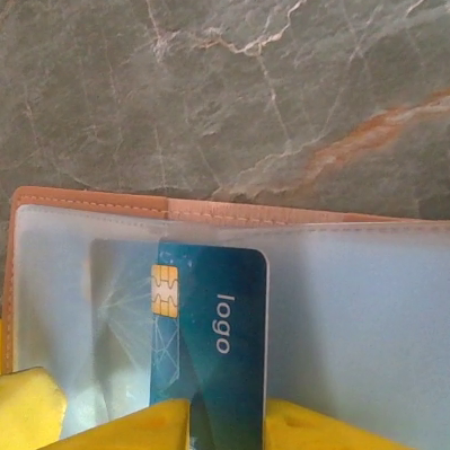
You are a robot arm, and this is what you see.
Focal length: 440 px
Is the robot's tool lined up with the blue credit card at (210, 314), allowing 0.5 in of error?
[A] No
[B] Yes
A
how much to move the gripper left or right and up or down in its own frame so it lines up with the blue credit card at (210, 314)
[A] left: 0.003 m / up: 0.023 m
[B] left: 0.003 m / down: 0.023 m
A
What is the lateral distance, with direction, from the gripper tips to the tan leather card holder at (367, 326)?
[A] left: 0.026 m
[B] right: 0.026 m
B
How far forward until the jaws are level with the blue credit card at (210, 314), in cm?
0.5 cm.
